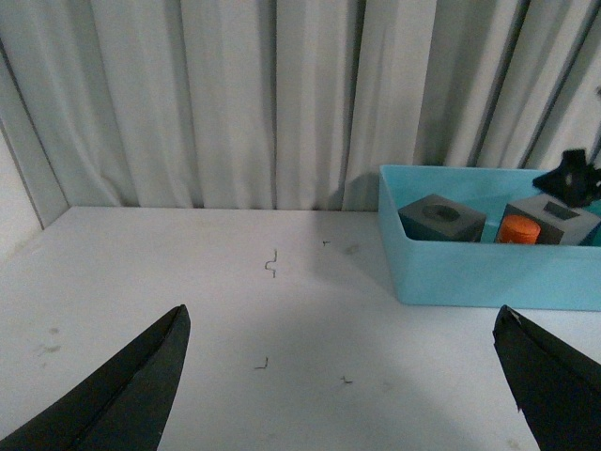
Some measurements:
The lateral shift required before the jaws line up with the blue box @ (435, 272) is 0.152 metres to the right.
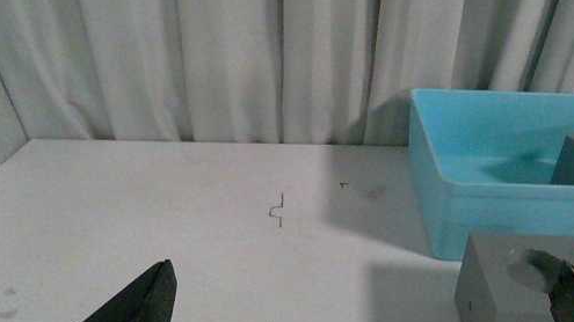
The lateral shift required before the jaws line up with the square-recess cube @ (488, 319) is 0.122 metres to the right.
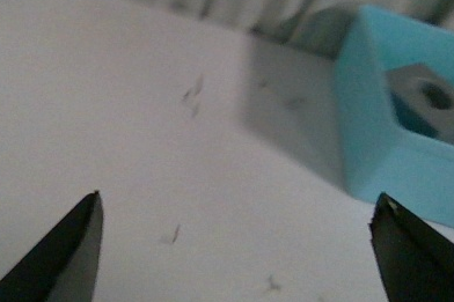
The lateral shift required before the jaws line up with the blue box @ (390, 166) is 0.176 metres to the right.
